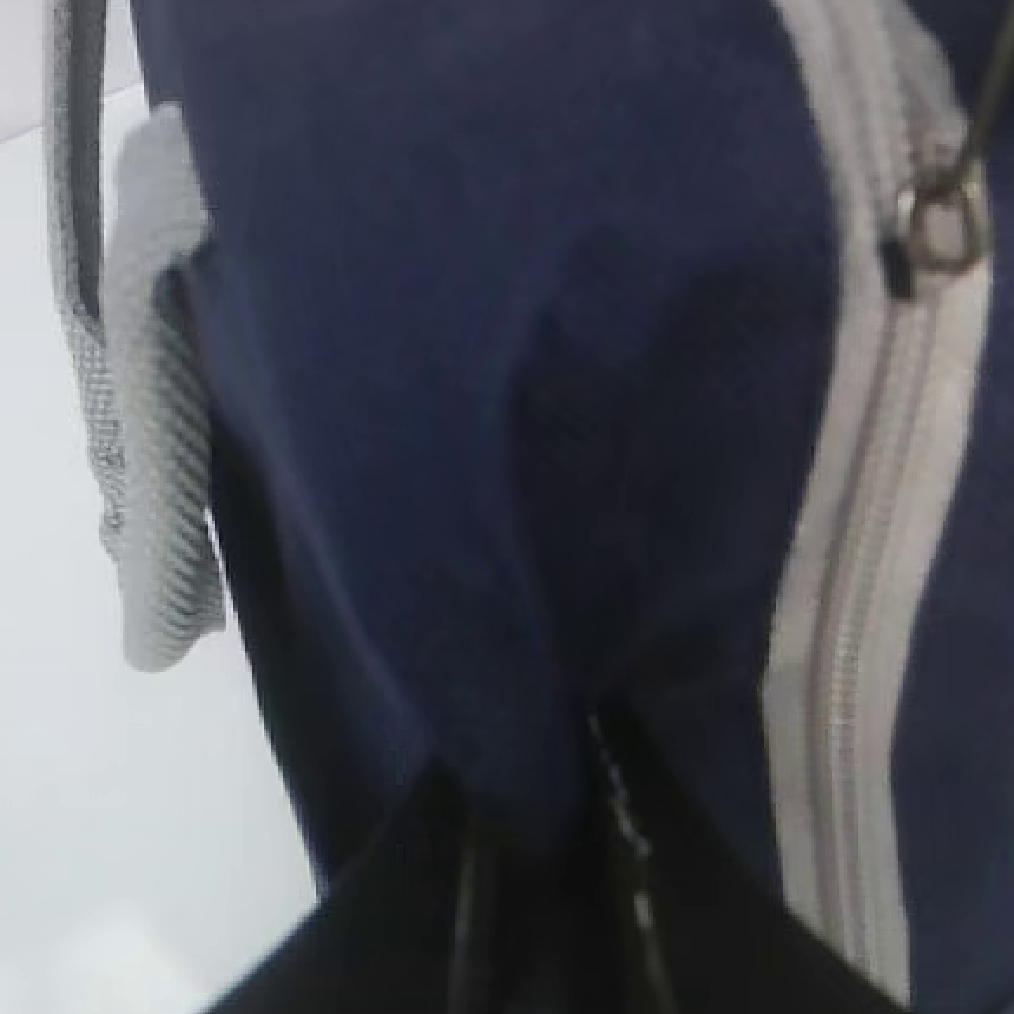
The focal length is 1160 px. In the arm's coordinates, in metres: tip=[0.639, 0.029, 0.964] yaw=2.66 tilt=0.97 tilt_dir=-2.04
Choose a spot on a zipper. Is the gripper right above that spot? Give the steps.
Zipper: pixel (876, 567)
Where the gripper would land: (543, 788)
Gap right in the picture ≈ 0.029 m
Gap up in the picture ≈ 0.011 m
Picture right, in the arm's axes = (cos(yaw), sin(yaw)) = (cos(2.66), sin(2.66)) = (-0.886, 0.463)
Picture up, in the arm's axes = (-sin(yaw), cos(yaw)) = (-0.463, -0.886)
Move = gap right × picture right + gap up × picture up = 0.029 × (-0.886, 0.463) + 0.011 × (-0.463, -0.886) = (-0.031, 0.004) m
New position = tip + move = (0.639, 0.029) + (-0.031, 0.004) = (0.608, 0.033) m
Distance to move = √((-0.031)² + 0.004²) = 0.031 m
Lined up (within 0.02 m)? 0.031 ≥ 0.02, so no
